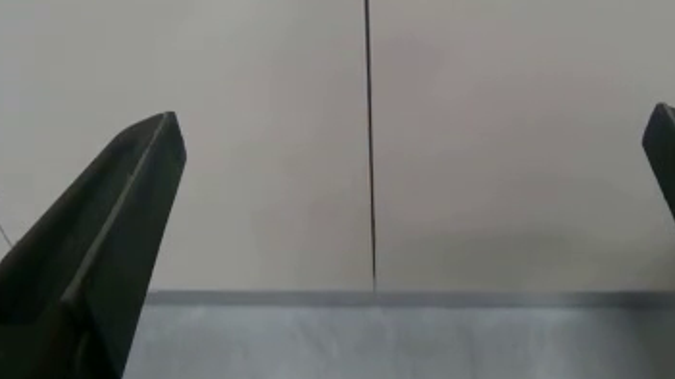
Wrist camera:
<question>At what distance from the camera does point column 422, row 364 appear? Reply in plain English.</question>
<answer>The distance between the lens and point column 422, row 364 is 700 millimetres.</answer>
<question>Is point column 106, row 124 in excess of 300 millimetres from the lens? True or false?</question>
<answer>True</answer>
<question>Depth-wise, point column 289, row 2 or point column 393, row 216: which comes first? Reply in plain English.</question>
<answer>Of point column 289, row 2 and point column 393, row 216, the one in front from the camera's view is point column 289, row 2.</answer>
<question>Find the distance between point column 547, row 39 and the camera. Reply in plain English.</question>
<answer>In camera coordinates, point column 547, row 39 has a depth of 415 millimetres.</answer>
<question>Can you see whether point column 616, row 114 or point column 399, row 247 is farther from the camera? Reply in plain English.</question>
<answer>Depth comparison of point column 616, row 114 and point column 399, row 247: the farther is point column 399, row 247.</answer>
